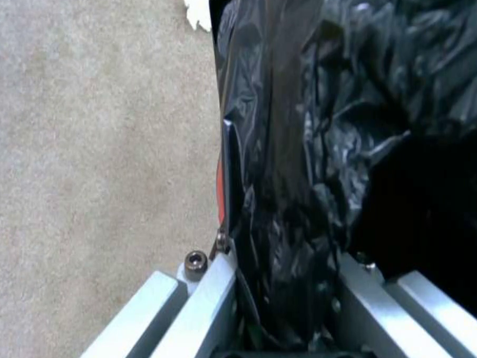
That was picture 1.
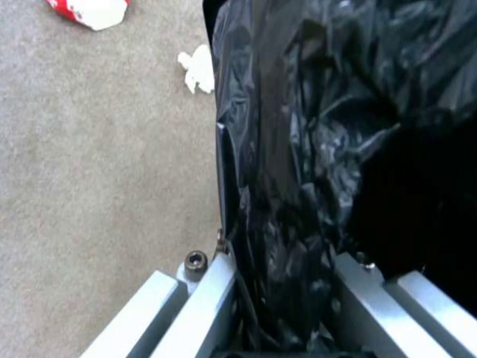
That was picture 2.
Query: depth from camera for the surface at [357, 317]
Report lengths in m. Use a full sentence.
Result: Relative to the camera, the surface at [357, 317] sits at a depth of 0.073 m.
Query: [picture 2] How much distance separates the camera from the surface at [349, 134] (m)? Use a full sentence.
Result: The depth of the surface at [349, 134] is 0.066 m.
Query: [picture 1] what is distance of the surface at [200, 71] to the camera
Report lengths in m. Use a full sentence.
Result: Along the camera's viewing axis, the surface at [200, 71] is 0.537 m out.
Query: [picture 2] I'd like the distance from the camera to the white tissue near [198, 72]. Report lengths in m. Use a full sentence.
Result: Looking through the camera, the white tissue near [198, 72] is about 0.527 m away.
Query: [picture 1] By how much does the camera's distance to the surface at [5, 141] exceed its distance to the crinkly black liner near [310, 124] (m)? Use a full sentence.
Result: Along the depth axis, the surface at [5, 141] lies beyond the crinkly black liner near [310, 124] by 0.304 m.
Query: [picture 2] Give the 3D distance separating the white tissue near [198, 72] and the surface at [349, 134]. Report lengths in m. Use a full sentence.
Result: The real-world distance between the white tissue near [198, 72] and the surface at [349, 134] is approximately 0.498 m.
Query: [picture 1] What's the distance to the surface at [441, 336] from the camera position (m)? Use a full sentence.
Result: Seen from the camera, the surface at [441, 336] lies at a depth of 0.066 m.
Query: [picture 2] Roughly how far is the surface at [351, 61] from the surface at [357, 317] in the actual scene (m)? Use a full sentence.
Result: Measured in 3D, the distance from the surface at [351, 61] to the surface at [357, 317] is 0.053 m.
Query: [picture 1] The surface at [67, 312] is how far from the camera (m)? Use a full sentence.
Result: Relative to the camera, the surface at [67, 312] sits at a depth of 0.339 m.
